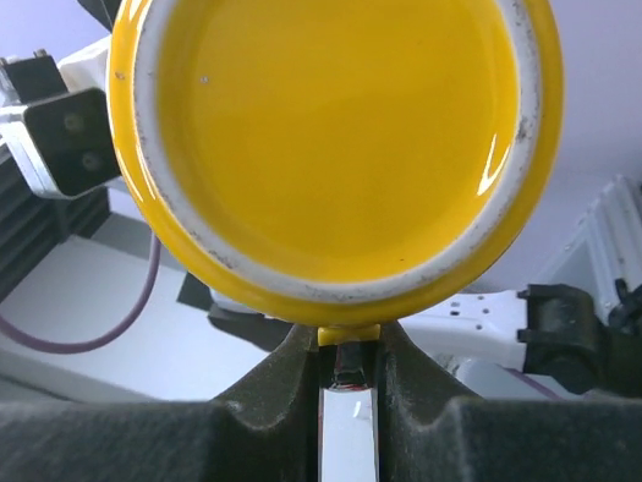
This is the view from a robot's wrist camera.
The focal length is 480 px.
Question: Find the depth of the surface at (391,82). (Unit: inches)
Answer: around 3.5 inches

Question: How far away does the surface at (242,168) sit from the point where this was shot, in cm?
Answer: around 9.2 centimeters

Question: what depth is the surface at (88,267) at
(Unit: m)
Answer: around 3.227 meters

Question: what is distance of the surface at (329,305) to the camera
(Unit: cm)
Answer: around 8.9 centimeters

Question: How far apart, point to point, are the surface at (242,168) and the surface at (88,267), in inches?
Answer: around 137.1 inches

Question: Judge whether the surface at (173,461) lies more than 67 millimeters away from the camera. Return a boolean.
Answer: false

